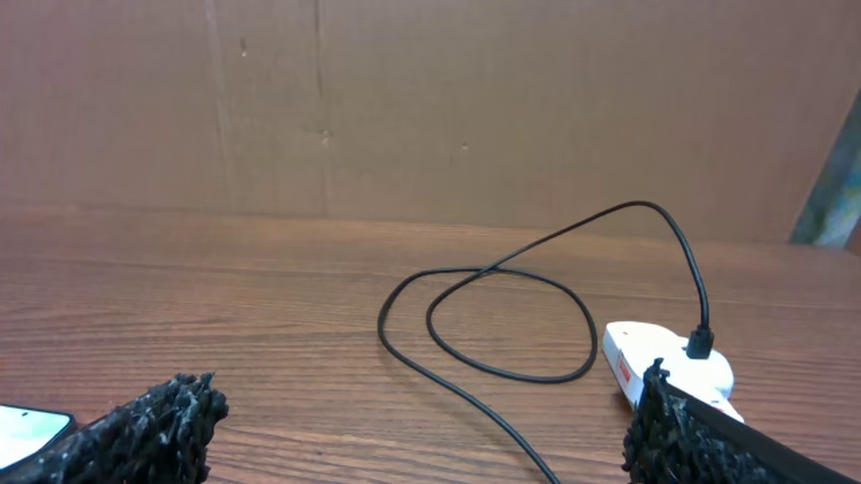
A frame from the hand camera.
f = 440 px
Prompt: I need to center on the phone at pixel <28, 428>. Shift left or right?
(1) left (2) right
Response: 1

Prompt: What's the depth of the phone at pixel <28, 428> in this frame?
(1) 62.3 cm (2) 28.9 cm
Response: 2

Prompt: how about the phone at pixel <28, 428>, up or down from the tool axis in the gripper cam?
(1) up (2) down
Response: 2

